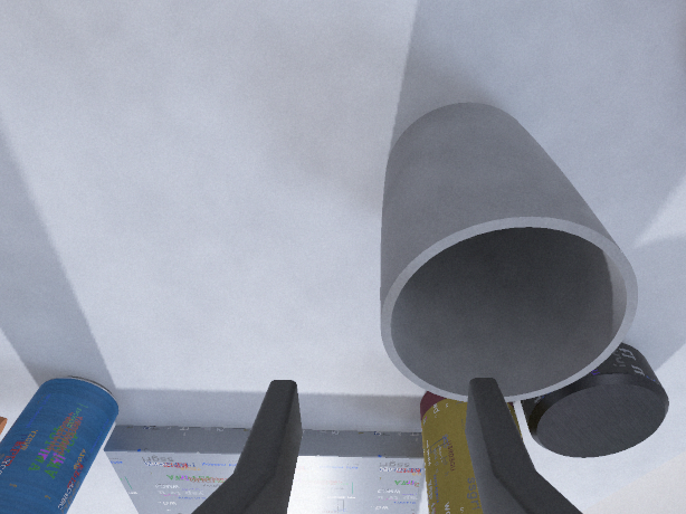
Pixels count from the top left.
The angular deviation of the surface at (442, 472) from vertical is 0 degrees.
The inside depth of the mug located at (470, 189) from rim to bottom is 3.9 inches.
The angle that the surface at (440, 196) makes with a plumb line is 0 degrees.
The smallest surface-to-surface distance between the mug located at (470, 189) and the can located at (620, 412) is 2.8 inches.
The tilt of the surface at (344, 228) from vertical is 90 degrees.
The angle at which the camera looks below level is 54 degrees.
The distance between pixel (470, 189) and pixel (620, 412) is 8.6 inches.
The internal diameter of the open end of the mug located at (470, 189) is 2.9 inches.
